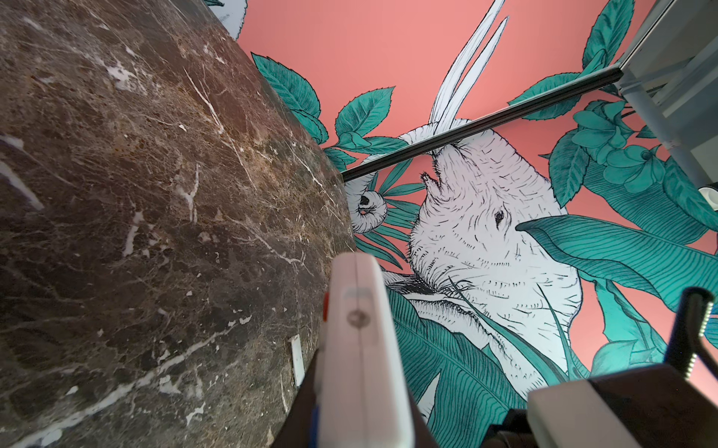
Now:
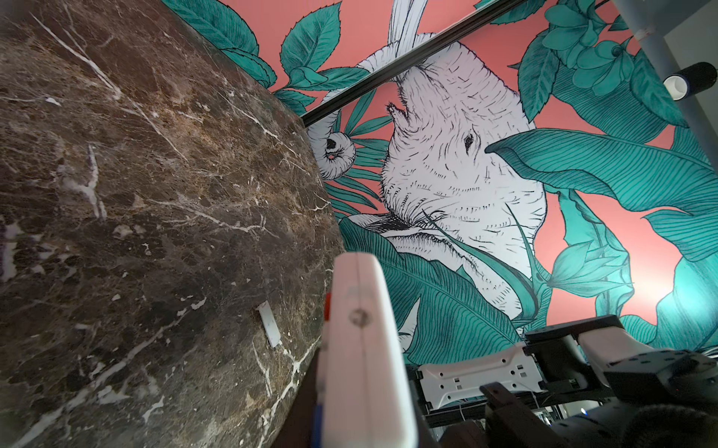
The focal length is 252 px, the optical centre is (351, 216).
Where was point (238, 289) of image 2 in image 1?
[276, 315]
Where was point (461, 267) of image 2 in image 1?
[487, 345]
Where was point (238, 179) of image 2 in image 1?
[289, 214]
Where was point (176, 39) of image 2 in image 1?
[264, 97]
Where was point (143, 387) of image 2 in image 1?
[192, 387]
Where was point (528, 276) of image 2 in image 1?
[564, 369]
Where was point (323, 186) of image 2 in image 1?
[353, 238]
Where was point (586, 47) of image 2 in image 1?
[615, 148]
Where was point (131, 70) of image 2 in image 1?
[232, 114]
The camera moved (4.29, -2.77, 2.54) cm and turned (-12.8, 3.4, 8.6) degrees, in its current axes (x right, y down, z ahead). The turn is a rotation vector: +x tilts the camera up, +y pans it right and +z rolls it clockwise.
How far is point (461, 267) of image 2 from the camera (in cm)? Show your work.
In image 1: (487, 345)
Lens distortion: small, but non-square pixels can throw off triangulation
Depth ≈ 78.4 cm
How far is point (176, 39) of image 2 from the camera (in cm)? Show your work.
In image 1: (264, 97)
Lens distortion: small, but non-square pixels can throw off triangulation
Depth ≈ 41.5 cm
